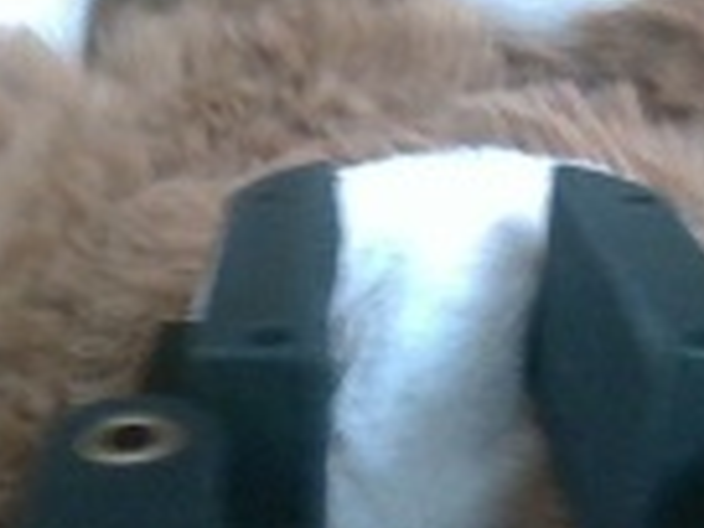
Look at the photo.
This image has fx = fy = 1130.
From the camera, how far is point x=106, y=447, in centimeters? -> 7.1 centimeters
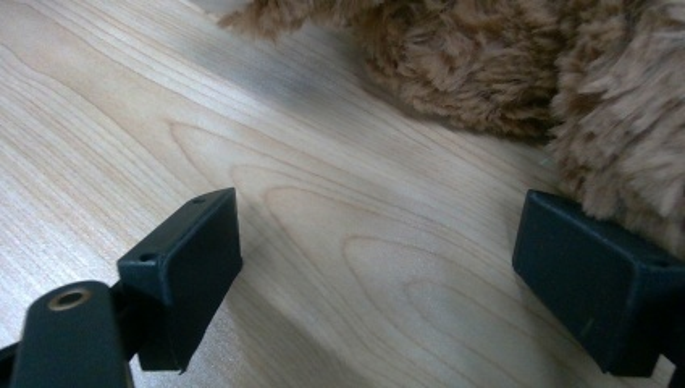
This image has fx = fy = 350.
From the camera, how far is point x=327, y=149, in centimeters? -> 12.1 centimeters
